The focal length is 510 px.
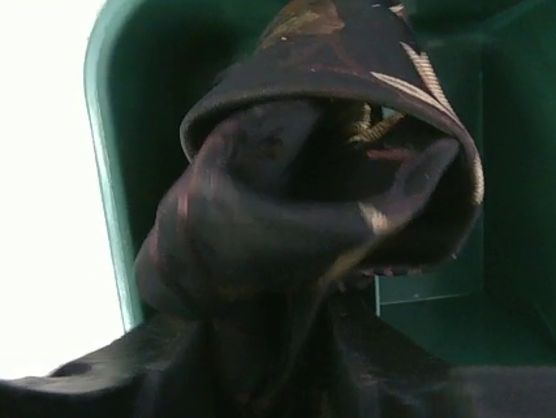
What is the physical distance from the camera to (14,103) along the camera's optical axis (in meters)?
0.19

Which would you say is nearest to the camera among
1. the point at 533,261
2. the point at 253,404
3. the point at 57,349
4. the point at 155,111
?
the point at 253,404

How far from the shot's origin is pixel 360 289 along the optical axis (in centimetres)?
11.7

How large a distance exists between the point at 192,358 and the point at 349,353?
1.03 inches

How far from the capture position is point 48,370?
213mm

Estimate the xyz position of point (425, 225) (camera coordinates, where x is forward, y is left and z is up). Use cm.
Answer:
(10.0, -2.9, -0.3)

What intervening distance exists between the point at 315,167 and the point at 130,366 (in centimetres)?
4.5

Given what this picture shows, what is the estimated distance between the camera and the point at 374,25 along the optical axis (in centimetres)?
10.4

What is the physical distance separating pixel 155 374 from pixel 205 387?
25 mm

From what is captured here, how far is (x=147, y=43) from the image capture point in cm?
12.2

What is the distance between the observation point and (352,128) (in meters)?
0.10

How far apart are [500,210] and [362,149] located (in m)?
0.12

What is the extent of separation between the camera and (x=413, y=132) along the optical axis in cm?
9.6

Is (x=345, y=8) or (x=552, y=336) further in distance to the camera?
(x=552, y=336)

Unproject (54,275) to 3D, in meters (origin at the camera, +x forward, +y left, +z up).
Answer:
(0.205, 0.089, -0.026)

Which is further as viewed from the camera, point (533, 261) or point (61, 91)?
point (61, 91)

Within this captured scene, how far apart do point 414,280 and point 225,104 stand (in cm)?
14.3

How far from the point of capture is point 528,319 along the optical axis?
172 mm

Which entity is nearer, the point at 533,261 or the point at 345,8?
the point at 345,8

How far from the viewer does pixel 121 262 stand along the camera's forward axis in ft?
0.37

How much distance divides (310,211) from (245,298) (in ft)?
0.08

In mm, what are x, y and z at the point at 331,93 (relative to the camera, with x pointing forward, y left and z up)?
(87, -9, 20)

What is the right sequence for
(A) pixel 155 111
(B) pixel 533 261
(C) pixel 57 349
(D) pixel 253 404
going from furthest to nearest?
(C) pixel 57 349, (B) pixel 533 261, (A) pixel 155 111, (D) pixel 253 404
